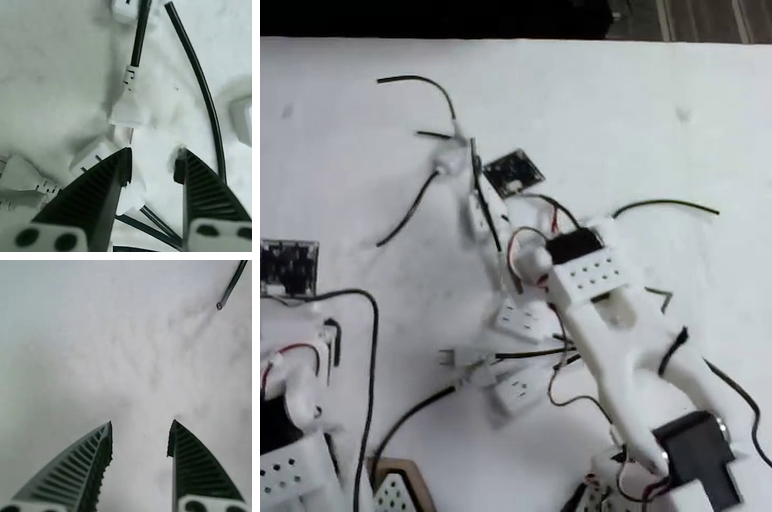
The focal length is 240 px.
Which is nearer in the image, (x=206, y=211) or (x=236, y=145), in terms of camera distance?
(x=206, y=211)

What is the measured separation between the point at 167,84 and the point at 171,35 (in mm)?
31

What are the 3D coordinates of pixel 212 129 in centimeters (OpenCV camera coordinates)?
(6.0, 0.2, 15.9)

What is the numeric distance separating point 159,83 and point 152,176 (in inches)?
2.60

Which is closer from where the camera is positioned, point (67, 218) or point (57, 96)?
point (67, 218)

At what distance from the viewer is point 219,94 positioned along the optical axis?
0.514 ft

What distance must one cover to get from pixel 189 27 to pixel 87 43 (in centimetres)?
6.7

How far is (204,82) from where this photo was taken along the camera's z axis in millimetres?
148

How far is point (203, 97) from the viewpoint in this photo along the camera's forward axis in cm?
15.3

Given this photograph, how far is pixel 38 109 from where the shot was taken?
0.544 feet

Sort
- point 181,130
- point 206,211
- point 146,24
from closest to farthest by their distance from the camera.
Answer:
point 206,211 < point 146,24 < point 181,130

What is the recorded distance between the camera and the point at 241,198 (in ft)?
0.552

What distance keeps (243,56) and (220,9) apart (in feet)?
0.111

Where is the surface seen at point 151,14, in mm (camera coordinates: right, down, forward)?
(15, -64, 135)

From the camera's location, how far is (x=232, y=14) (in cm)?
14.8

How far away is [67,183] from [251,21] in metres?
0.167

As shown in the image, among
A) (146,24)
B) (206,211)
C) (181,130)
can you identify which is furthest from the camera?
(181,130)

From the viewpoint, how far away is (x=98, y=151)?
0.484ft

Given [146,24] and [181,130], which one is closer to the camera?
[146,24]

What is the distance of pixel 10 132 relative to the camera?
17.0 cm

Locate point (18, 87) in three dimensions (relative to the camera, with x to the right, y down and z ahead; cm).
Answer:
(-7.0, -2.5, 16.4)

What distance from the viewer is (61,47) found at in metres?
0.158

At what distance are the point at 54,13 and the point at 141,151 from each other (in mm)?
106
